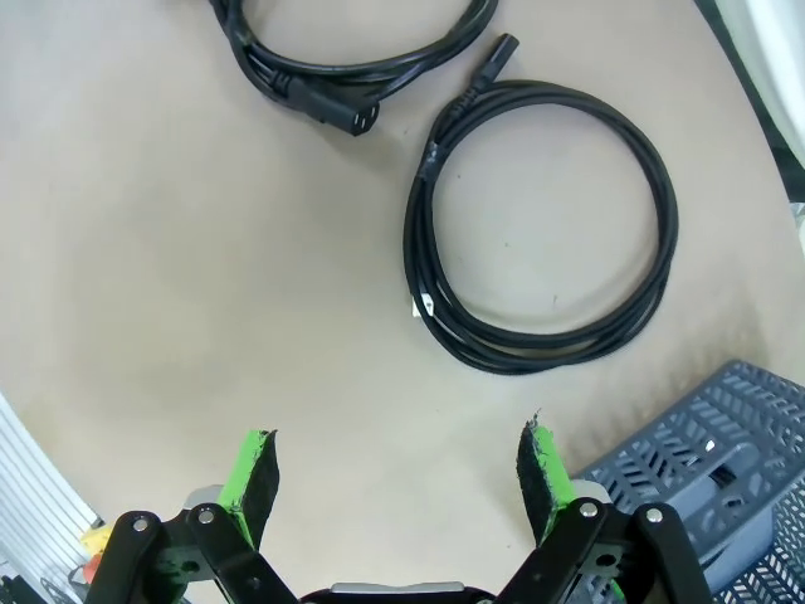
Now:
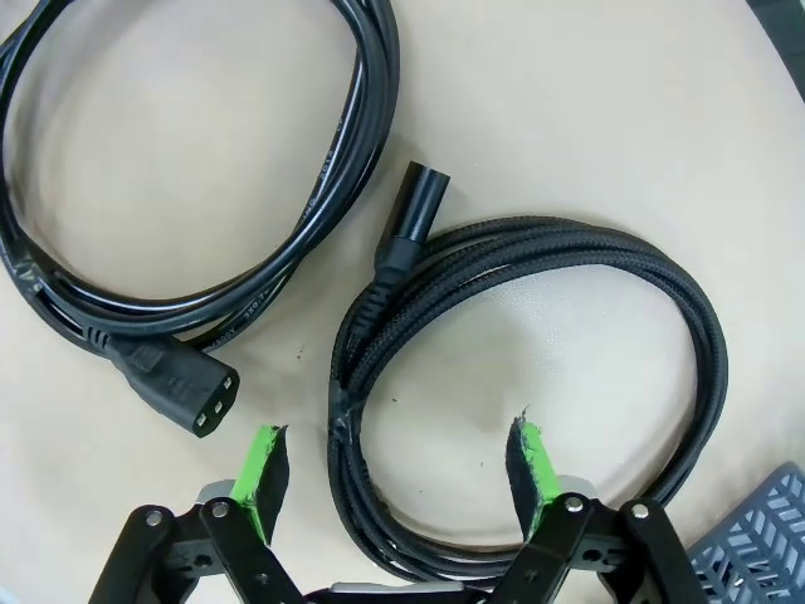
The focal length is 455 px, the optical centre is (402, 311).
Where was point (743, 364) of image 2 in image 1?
[694, 234]
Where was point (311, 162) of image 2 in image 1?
[443, 27]
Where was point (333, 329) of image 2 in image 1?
[433, 118]
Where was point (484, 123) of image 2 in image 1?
[537, 34]
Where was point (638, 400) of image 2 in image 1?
[617, 229]
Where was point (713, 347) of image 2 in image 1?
[668, 196]
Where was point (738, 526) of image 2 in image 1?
[700, 398]
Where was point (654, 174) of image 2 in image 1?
[630, 84]
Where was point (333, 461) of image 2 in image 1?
[411, 204]
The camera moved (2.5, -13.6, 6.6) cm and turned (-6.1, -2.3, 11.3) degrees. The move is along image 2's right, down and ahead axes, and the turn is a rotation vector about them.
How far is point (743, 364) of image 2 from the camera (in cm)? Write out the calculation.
In image 1: (694, 234)
Lens distortion: too large to triangulate
Depth ≈ 16.5 cm
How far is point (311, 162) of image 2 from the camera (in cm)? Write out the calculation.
In image 1: (443, 27)
Lens distortion: too large to triangulate
Depth ≈ 13.3 cm
